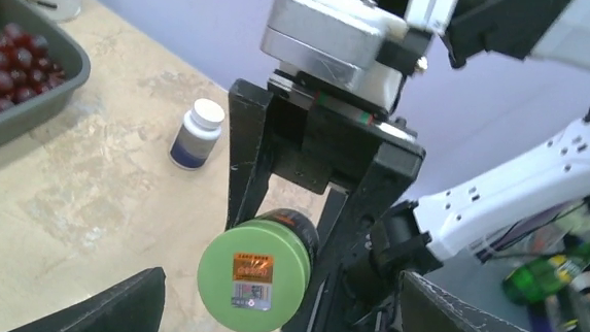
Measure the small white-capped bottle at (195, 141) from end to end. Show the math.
True span ≈ 9.3 cm
Edge pixels: (185, 167), (212, 101)
Apparent span = √((212 - 185)² + (167 - 101)²) = 71 px
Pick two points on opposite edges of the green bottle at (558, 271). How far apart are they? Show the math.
True span ≈ 5.9 cm
Edge pixels: (551, 257), (565, 286)
Apparent span = √((565 - 551)² + (286 - 257)²) = 32 px
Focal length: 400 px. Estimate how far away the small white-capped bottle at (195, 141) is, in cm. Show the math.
Depth = focal length × true span / apparent span = 400 × 9.3 / 71 = 52.4 cm
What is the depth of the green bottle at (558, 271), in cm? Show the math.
Depth = focal length × true span / apparent span = 400 × 5.9 / 32 = 73.8 cm
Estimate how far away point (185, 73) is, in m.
0.66
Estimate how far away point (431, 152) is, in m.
0.72
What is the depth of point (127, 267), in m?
0.41
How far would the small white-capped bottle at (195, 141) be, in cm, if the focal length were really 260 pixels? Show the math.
Depth = focal length × true span / apparent span = 260 × 9.3 / 71 = 34.1 cm
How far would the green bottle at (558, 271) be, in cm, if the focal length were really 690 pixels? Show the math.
Depth = focal length × true span / apparent span = 690 × 5.9 / 32 = 127.2 cm
